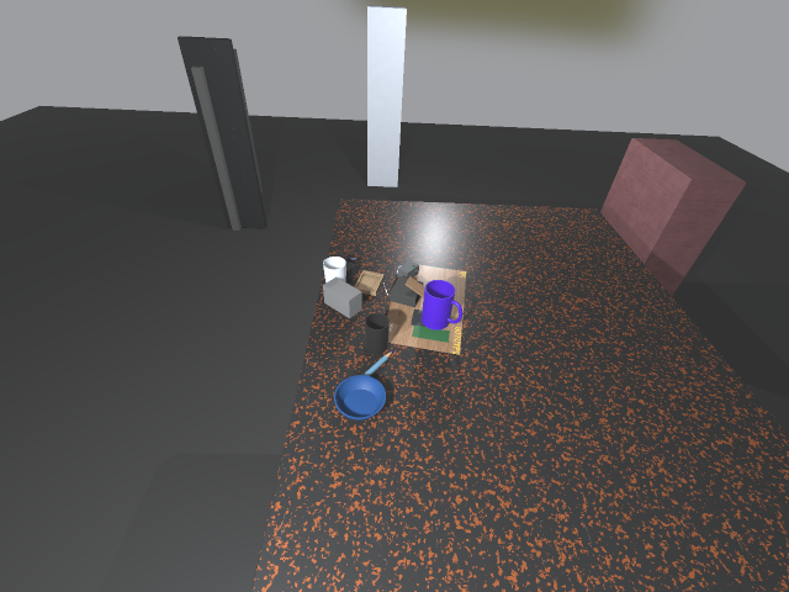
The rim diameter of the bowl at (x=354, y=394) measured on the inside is 0.11 m.
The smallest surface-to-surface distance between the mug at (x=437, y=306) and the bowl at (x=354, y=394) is 0.25 m.
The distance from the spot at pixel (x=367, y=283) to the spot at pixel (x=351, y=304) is 0.16 m.
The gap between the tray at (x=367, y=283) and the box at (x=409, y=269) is 0.04 m.
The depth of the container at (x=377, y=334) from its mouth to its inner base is 0.08 m.
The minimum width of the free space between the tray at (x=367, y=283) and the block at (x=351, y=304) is 0.04 m.
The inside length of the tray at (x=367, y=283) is 0.08 m.
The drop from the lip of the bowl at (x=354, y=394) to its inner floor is 0.03 m.
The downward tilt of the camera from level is 40°.
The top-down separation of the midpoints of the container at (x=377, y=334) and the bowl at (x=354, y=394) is 0.19 m.
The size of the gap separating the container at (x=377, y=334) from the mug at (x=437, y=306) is 0.12 m.
